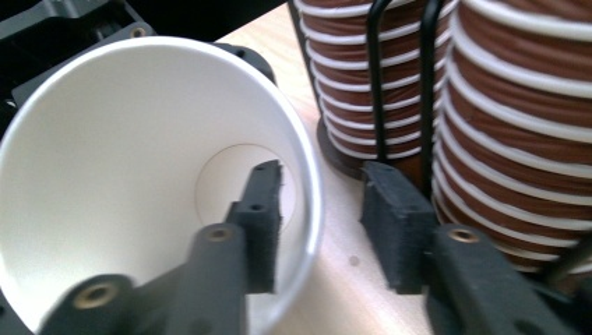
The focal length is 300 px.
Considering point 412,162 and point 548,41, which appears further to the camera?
point 412,162

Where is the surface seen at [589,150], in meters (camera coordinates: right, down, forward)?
(0.083, -0.005, 0.085)

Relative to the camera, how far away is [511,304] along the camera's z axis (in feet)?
0.171

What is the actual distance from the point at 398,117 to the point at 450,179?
0.178 ft

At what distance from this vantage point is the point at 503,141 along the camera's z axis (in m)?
0.101

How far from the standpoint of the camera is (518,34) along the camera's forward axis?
0.079 metres

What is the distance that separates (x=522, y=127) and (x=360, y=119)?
10.2 centimetres

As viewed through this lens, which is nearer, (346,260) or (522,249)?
(522,249)

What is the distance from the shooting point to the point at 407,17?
138 mm

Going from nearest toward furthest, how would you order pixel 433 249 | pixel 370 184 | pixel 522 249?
pixel 433 249 < pixel 370 184 < pixel 522 249

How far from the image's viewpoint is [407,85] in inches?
6.53

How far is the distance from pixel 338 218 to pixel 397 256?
124 mm

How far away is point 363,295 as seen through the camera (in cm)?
16.7

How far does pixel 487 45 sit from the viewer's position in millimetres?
89

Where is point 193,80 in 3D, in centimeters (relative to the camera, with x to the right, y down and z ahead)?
(-3.4, -2.9, 10.1)

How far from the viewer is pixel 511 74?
0.276 ft

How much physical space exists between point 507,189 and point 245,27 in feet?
1.465

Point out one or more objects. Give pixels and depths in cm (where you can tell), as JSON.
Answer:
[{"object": "paper cup", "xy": [126, 140]}, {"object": "loose cup", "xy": [140, 189]}, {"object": "cup stacks", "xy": [489, 105], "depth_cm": 9.7}]
